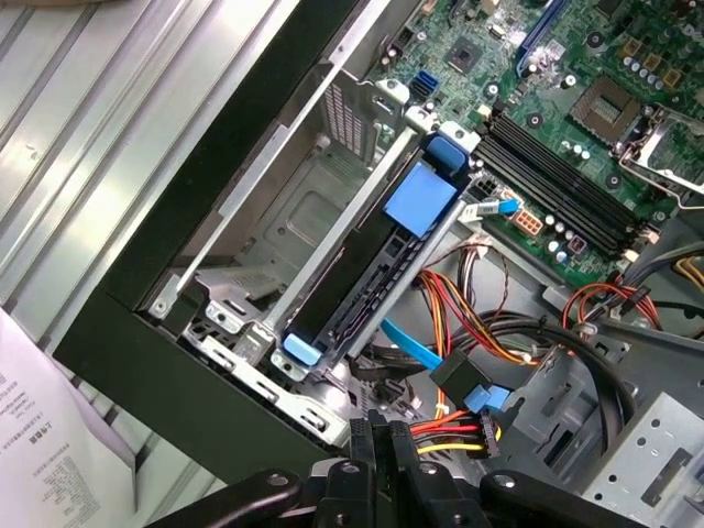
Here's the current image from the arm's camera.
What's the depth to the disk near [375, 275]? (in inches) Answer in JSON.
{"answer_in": 8}
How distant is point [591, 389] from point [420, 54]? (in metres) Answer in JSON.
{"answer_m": 0.29}
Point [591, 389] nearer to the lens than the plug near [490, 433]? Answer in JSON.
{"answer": false}
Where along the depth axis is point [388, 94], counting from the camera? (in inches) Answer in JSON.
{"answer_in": 7}
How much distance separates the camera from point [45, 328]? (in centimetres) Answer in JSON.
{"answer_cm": 35}
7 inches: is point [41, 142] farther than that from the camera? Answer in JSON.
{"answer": true}
